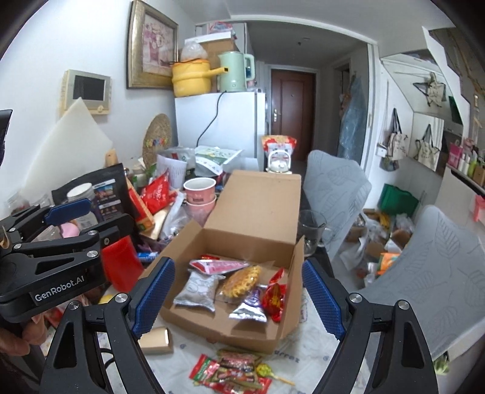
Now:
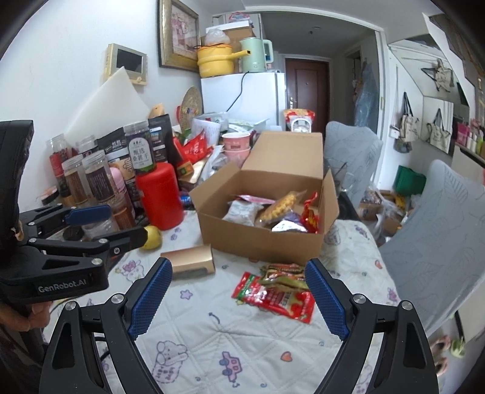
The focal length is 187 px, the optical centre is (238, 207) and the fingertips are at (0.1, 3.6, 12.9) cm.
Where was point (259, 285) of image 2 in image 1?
[214, 370]
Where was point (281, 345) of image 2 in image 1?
out of view
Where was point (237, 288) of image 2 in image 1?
[194, 369]
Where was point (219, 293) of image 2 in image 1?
[177, 373]
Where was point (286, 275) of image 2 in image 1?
[236, 375]
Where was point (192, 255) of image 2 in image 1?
[148, 338]
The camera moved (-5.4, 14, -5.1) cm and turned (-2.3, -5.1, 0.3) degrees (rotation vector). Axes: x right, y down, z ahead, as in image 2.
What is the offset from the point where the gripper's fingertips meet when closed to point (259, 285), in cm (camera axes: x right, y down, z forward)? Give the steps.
Match in image 1: (214, 370)
Lens distortion: too large to triangulate
Depth ≈ 29.1 cm
Right of the camera ≈ 3.4 cm
Down from the camera ≈ 13.1 cm
From the fingertips = (right, down, depth) - fingertips = (3.4, 13.1, 29.1) - (0.1, 3.6, 12.9) = (3.3, 9.5, 16.2) cm
Between the fingers? no
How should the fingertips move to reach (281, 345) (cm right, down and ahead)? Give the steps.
Match in image 1: out of view, so can't triangulate
Depth ≈ 19.7 cm
Right of the camera ≈ 5.8 cm
Down from the camera ≈ 18.7 cm
From the fingertips = (right, down, depth) - fingertips = (5.8, 18.7, 19.7) - (0.1, 3.6, 12.9) = (5.7, 15.1, 6.8) cm
Between the fingers? no
